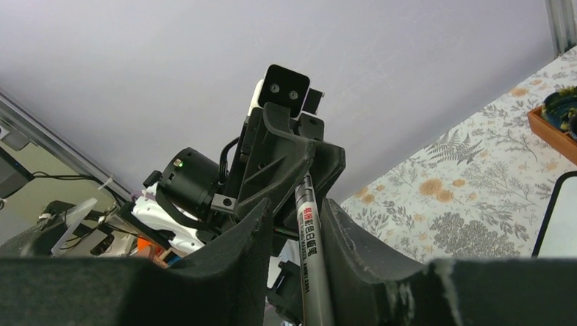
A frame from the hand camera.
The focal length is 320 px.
how far apart point x=380, y=258 and point x=62, y=33
Use m. Tell me briefly.
0.693 m or so.
what is distance of point x=409, y=247 to the camera
Use m. Tell me briefly.
Roughly 0.573 m from the viewpoint.
Point x=62, y=33 vs point x=380, y=258: how much deeper into the scene is the first? Use m. Tell me briefly.
Around 0.491 m, I think.
